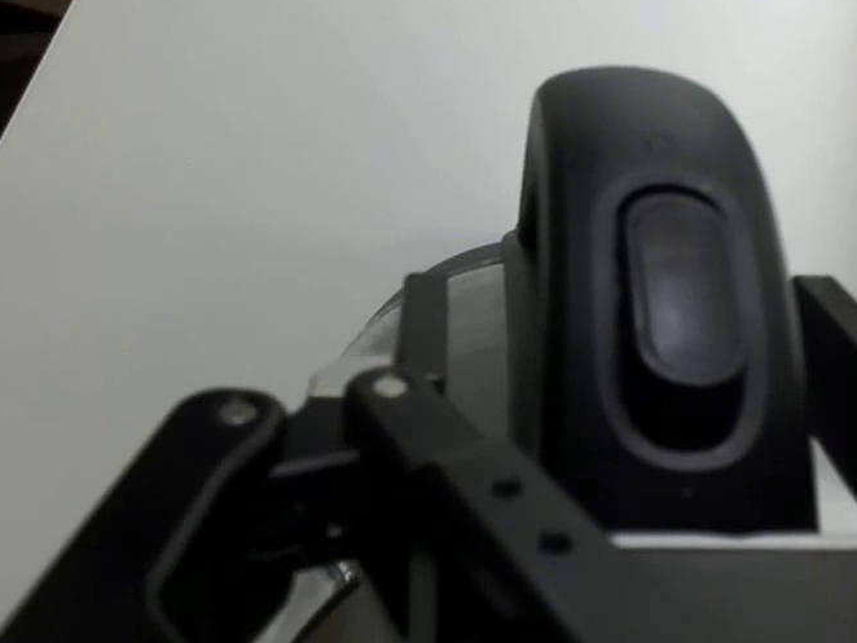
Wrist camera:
Query: Do you know how wide the oval button near (690, 291) is?
Result: 17 millimetres
